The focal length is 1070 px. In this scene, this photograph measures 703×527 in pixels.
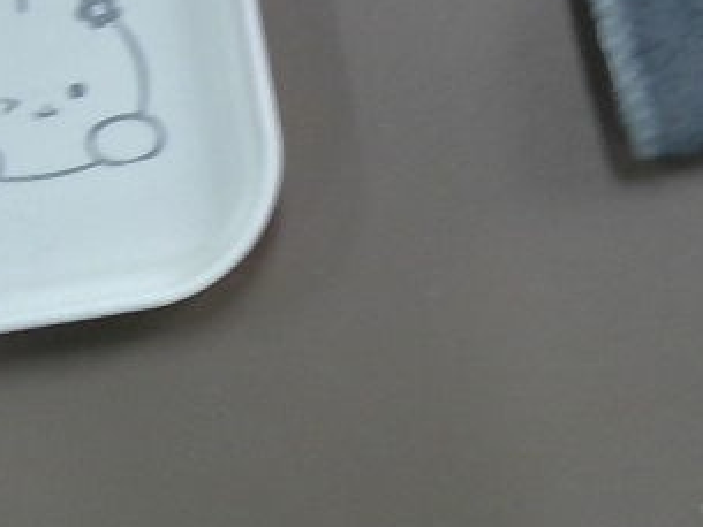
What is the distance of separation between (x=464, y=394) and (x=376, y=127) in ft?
0.21

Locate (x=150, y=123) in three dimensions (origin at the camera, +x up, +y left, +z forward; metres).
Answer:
(0.033, 0.048, 0.253)

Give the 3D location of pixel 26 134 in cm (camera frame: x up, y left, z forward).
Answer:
(3.1, 7.8, 25.7)

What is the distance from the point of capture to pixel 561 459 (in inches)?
9.34

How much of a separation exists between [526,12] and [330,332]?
8.7cm

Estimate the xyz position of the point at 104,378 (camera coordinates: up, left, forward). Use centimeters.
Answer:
(-2.7, 5.8, 25.2)

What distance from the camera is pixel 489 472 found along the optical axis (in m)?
0.24

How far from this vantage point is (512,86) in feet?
0.80

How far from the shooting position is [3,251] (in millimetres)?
256

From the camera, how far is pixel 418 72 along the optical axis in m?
0.25

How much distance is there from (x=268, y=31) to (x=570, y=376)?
107 millimetres

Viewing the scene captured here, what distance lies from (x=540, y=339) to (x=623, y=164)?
4.4 centimetres

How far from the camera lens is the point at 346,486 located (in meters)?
0.24

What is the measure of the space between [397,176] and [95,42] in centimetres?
8.0

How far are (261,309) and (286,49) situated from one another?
62mm

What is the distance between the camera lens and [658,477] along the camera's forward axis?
23.4cm

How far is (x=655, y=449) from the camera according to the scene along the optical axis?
23.5cm

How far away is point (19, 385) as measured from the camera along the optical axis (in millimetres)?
255
